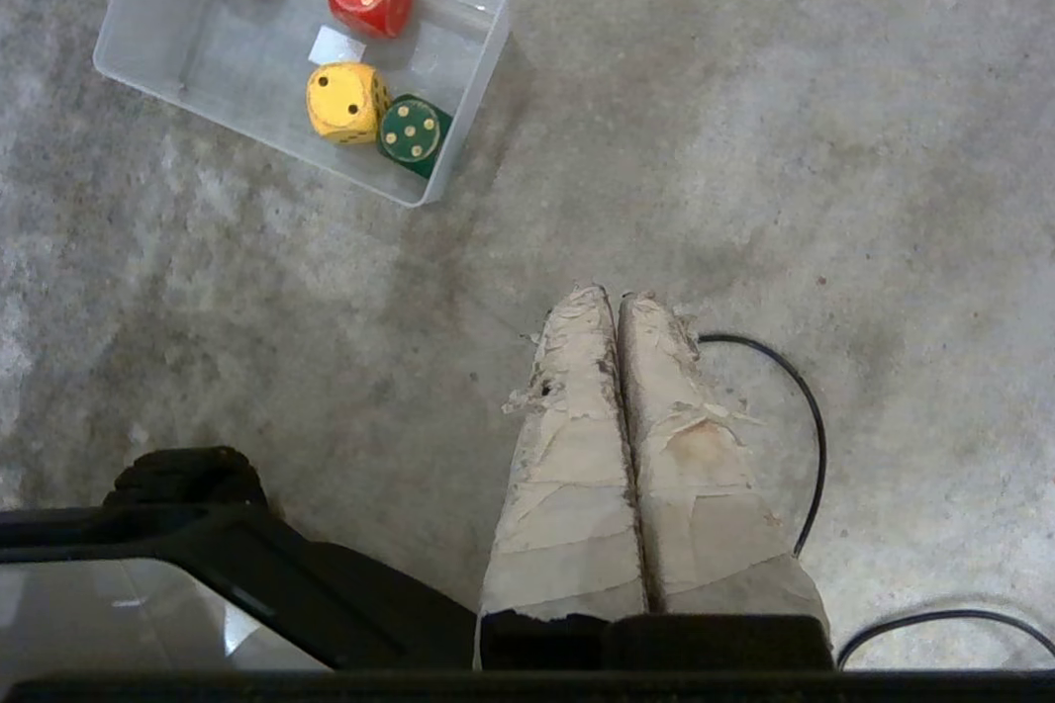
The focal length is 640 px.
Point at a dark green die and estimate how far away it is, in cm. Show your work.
Location: (413, 123)
Opposite edges: (382, 117), (441, 147)
Size in the image = √((441 - 382)² + (147 - 117)²) = 66 px
Actual size ≈ 5.0 cm
Depth = focal length · actual size / size in the image = 640 · 5.0 / 66 = 48.5 cm
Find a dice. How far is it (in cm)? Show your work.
Location: (346, 93)
Opposite edges: (306, 103), (390, 103)
Size in the image = 390 - 306 = 84 px
Actual size ≈ 6.2 cm
Depth = focal length · actual size / size in the image = 640 · 6.2 / 84 = 47.2 cm
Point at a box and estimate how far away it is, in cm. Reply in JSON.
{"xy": [206, 46], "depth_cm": 53.4}
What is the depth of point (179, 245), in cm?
55.3
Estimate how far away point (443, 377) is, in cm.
55.1
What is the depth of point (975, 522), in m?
0.54
